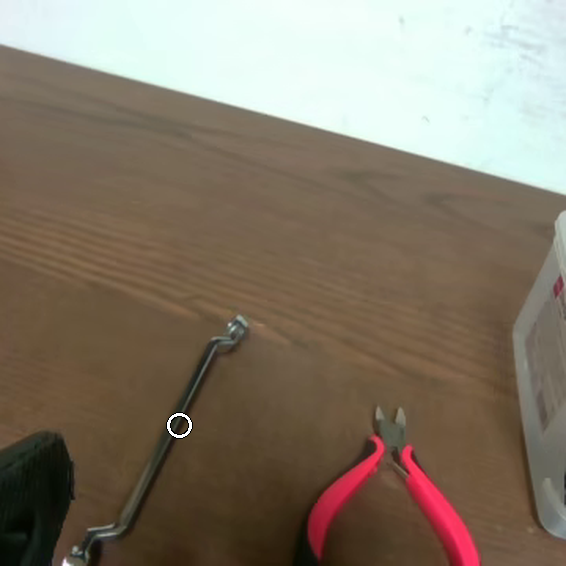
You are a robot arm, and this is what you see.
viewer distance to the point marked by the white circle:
10.7 inches
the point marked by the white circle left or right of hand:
left
